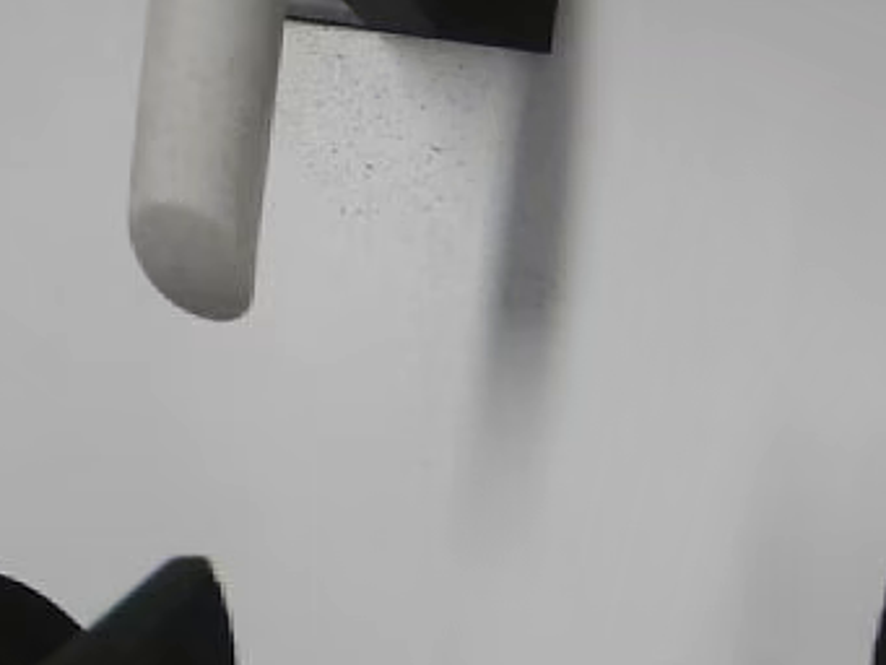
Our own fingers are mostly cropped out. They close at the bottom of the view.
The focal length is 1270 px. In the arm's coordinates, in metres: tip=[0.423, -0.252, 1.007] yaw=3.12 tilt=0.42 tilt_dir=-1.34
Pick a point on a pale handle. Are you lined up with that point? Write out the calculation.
Pale handle: at (211, 55)
Going straight down, the gripper lands at: (632, 457)
Offset right in the image ≈ -0.060 m
Offset up in the image ≈ 0.074 m
Image right, in the arm's axes = (cos(yaw), sin(yaw)) = (cos(3.12), sin(3.12)) = (-1.000, 0.022)
Image up, in the arm's axes = (-sin(yaw), cos(yaw)) = (-0.022, -1.000)
Move = offset right · image right + offset up · image up = -0.060 · (-1.000, 0.022) + 0.074 · (-0.022, -1.000) = (0.058, -0.075) m
Target = tip + move = (0.423, -0.252) + (0.058, -0.075) = (0.481, -0.327) m
Distance to move = √(0.058² + (-0.075)²) = 0.095 m
Lined up (within 0.02 m)? 0.095 ≥ 0.02, so no
